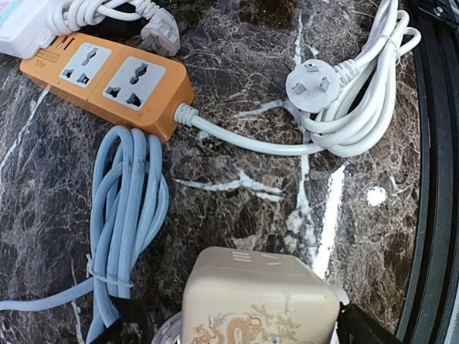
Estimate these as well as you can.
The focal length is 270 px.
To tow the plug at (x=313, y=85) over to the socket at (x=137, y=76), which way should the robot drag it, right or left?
left
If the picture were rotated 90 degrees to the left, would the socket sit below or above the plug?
below
